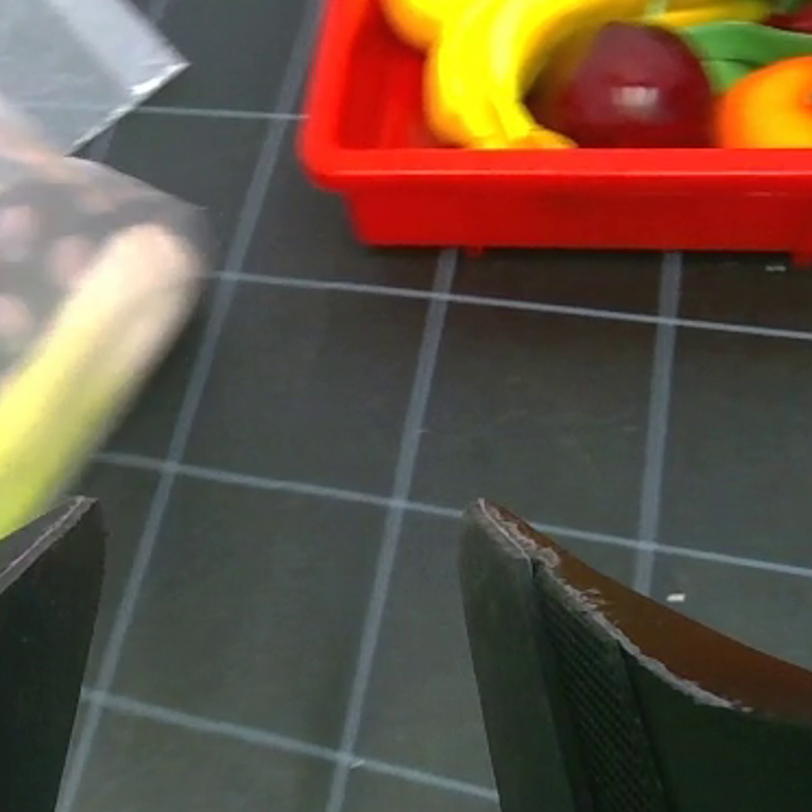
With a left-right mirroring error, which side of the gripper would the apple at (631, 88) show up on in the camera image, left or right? left
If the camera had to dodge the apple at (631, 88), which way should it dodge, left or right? left
